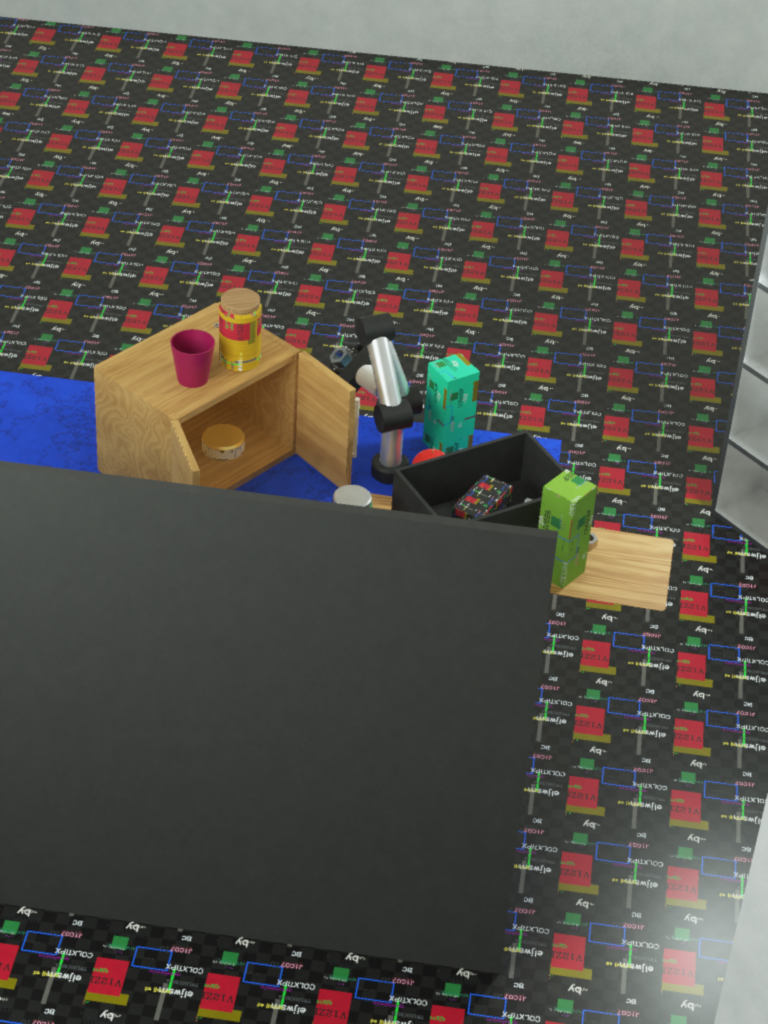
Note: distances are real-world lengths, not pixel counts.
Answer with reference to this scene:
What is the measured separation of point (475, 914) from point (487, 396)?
74.18 inches

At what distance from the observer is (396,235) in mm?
6289

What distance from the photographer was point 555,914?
172.23 inches

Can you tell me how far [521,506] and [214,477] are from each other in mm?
625

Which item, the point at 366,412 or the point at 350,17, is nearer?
the point at 366,412

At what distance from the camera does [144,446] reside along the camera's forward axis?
4.20 m

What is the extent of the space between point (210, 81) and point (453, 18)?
0.80 meters

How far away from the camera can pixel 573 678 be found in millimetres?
4904

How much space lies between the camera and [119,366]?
13.808 feet

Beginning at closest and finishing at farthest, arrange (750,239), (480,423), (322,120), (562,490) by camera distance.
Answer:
(562,490), (480,423), (750,239), (322,120)

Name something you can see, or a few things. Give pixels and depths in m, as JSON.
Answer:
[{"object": "box", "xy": [570, 521], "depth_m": 4.051}]

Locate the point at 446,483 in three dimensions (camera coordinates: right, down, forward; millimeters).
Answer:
(122, -56, 4300)

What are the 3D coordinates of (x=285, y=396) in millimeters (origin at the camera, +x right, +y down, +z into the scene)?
(-195, -229, 4357)

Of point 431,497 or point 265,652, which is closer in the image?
point 265,652

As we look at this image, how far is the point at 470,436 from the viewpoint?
174.98 inches

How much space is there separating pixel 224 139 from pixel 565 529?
2.95 meters

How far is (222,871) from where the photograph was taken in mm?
4176

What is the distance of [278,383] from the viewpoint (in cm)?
435.4
